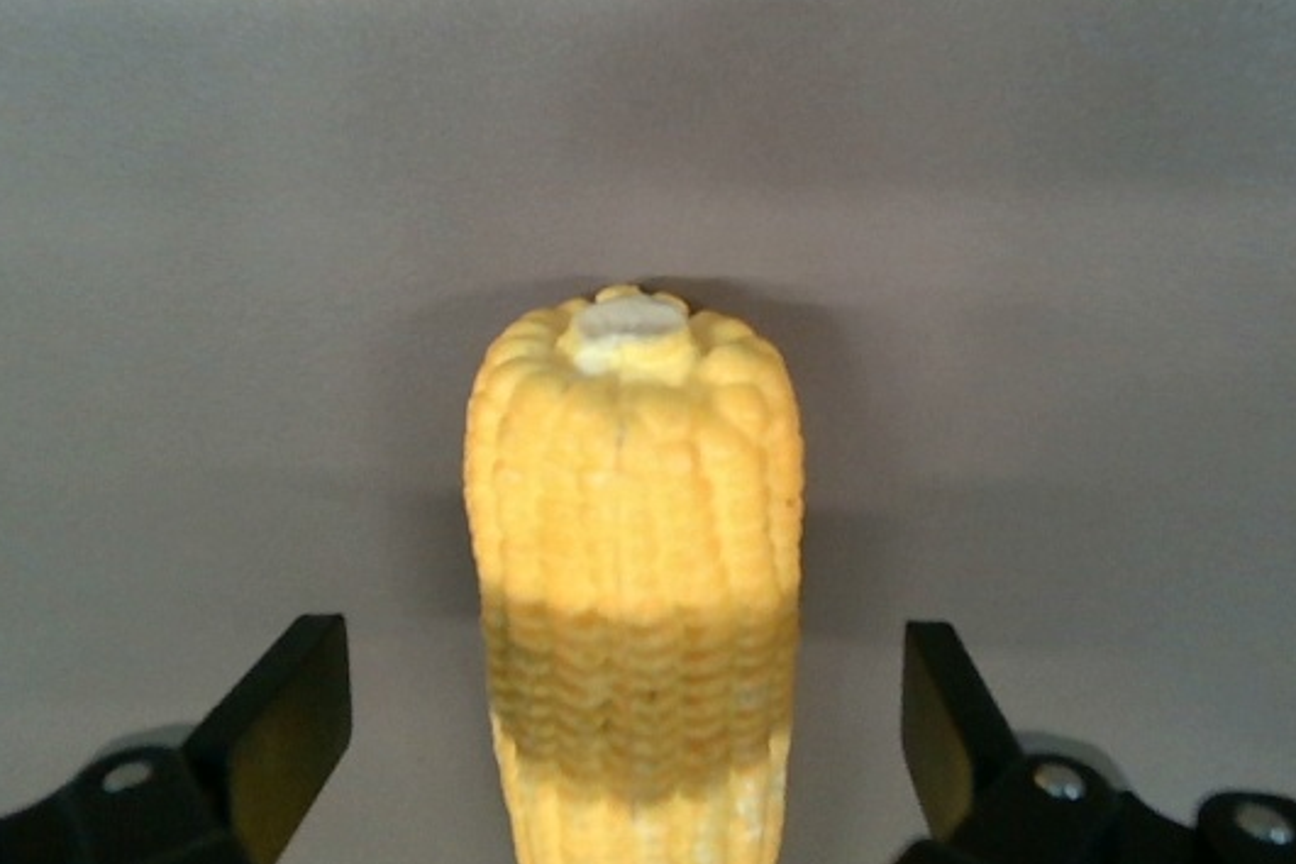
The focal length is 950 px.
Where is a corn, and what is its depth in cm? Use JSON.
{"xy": [633, 464], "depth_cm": 12.0}
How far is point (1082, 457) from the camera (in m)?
0.162
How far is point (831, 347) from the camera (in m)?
0.158
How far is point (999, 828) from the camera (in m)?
0.096
